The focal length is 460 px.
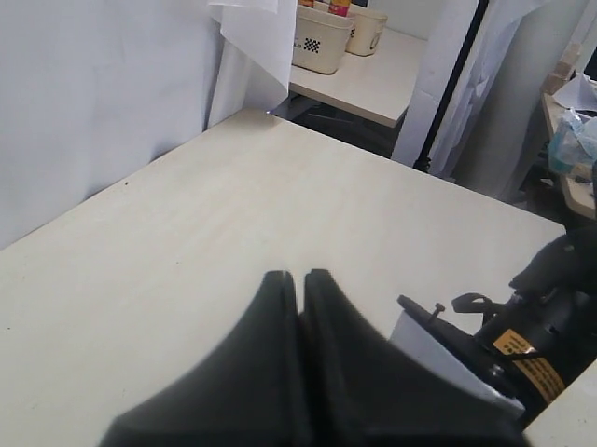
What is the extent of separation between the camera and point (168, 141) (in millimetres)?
778

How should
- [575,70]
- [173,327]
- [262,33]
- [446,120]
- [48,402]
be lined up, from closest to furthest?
[48,402] < [173,327] < [262,33] < [446,120] < [575,70]

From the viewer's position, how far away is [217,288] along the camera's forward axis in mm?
545

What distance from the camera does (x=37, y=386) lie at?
1.305 feet

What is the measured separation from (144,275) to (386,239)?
36.2 cm

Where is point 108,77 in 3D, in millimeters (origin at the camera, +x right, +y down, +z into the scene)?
(-234, -155, 575)

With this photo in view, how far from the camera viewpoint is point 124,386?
41.6 cm

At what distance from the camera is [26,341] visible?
1.418 ft

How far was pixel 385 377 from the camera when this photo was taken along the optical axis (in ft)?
0.229

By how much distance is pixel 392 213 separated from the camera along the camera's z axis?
783mm

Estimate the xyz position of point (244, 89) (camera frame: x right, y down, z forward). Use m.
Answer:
(-0.111, -0.242, 0.984)

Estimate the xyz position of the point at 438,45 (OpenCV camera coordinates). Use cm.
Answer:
(31.6, -35.2, 103.0)

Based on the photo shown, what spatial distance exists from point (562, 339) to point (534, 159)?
2.264 meters

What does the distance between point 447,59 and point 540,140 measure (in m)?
1.503

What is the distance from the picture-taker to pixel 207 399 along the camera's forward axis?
63 millimetres

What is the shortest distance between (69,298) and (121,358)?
0.097m

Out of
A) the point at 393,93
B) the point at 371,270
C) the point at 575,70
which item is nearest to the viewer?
the point at 371,270

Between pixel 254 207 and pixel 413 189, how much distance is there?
0.339 meters

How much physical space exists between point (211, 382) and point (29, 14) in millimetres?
488

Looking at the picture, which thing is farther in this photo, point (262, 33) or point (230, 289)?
point (262, 33)

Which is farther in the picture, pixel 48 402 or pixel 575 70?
pixel 575 70

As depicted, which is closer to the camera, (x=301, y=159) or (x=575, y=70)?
(x=301, y=159)

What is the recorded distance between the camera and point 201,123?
0.863 metres
